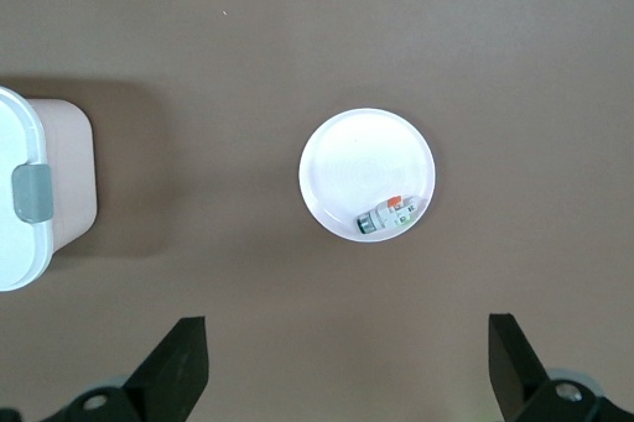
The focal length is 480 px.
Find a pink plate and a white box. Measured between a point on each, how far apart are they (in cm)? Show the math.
Pink plate: pixel (353, 173), depth ~ 66.6 cm
White box: pixel (11, 248), depth ~ 53.3 cm
Gap in the image plane ~ 38.5 cm
Depth gap = 66.6 - 53.3 = 13.3 cm
Distance = sqrt(gap in the image plane**2 + depth gap**2) = sqrt(38.5**2 + 13.3**2) = 40.7 cm
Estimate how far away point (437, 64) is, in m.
0.644
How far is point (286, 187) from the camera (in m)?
0.675
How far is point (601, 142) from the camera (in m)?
0.651
